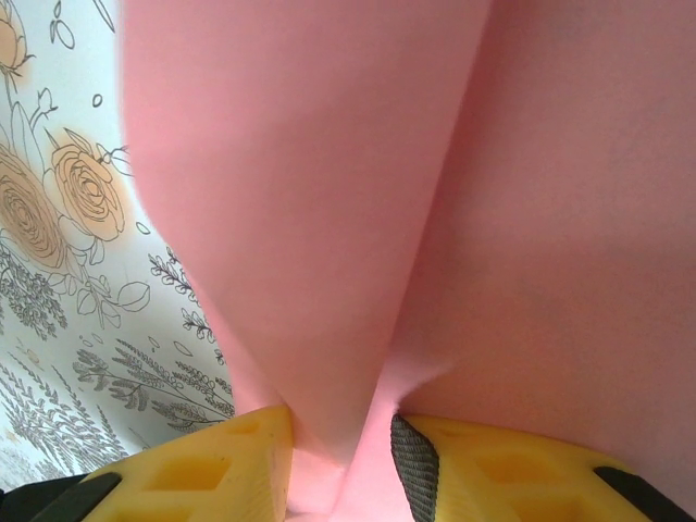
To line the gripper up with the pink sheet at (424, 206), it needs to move 1.0 cm to the right.
